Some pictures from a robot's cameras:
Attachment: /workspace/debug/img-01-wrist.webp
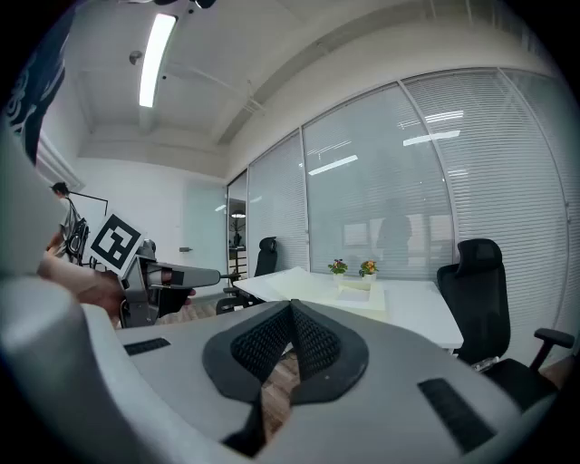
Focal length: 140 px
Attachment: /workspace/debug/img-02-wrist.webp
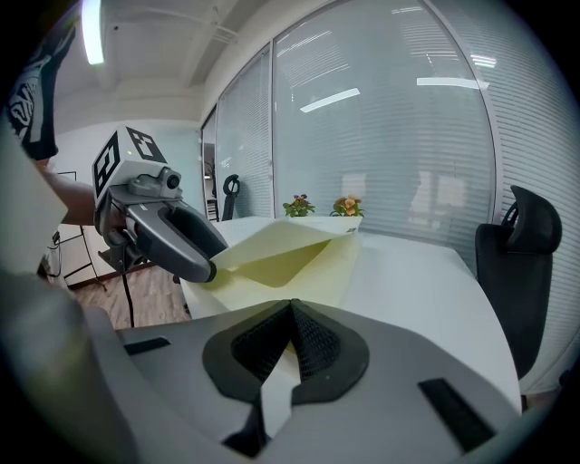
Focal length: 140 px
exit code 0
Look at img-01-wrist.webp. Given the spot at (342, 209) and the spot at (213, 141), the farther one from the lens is the spot at (213, 141).
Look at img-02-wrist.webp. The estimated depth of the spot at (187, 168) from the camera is 189 cm.
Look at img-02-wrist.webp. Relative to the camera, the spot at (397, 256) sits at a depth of 30 cm.
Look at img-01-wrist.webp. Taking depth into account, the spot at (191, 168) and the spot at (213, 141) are 86 cm apart.
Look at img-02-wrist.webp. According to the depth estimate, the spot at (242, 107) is 96 cm from the camera.
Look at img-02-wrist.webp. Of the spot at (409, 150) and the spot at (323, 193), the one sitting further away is the spot at (323, 193).
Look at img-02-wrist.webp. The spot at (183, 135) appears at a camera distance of 170 cm.
